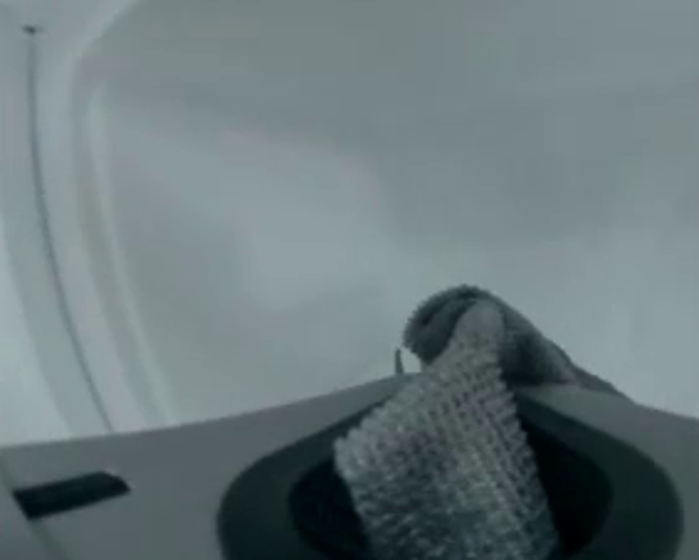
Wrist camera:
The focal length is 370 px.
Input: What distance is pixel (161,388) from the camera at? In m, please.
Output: Around 0.431 meters
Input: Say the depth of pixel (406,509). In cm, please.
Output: Around 7.4 centimeters
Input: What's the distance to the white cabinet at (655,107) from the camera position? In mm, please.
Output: Around 132 millimeters
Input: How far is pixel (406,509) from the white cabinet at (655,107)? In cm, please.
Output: Around 20.4 centimeters
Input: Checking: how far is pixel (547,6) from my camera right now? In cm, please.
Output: Around 14.6 centimeters
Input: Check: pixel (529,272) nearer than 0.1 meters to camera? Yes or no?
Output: No
